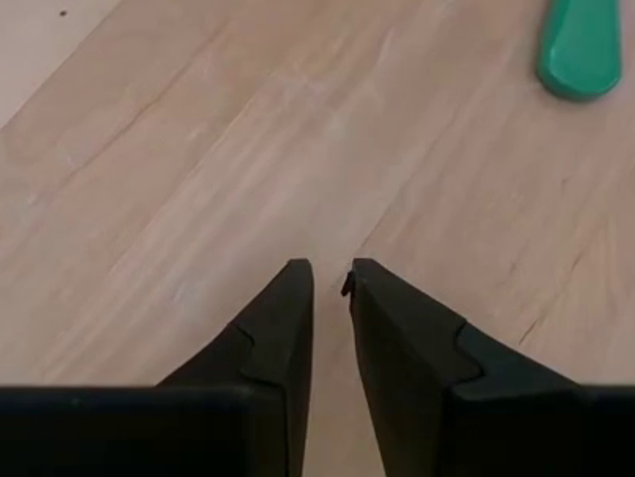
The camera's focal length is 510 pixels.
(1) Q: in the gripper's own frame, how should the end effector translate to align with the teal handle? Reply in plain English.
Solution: Just 73 mm right and 50 mm up.
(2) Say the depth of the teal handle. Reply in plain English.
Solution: 142 mm or so.
